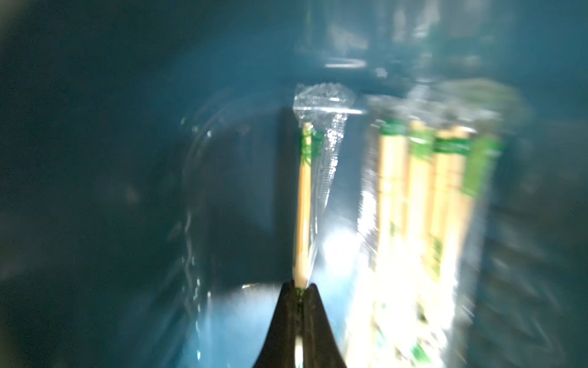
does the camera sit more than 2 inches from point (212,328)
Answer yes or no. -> Yes
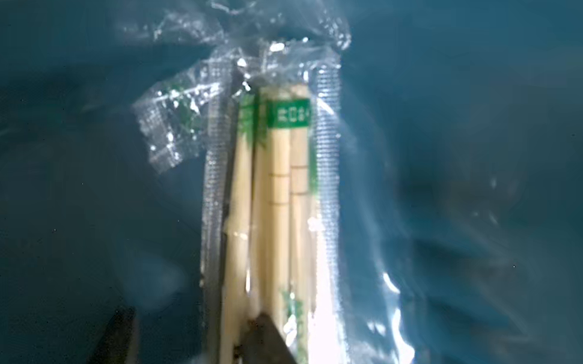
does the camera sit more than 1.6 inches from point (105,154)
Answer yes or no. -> Yes
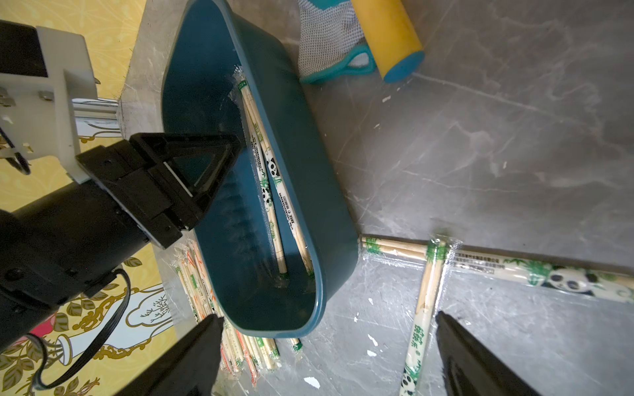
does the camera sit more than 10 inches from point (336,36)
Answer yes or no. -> No
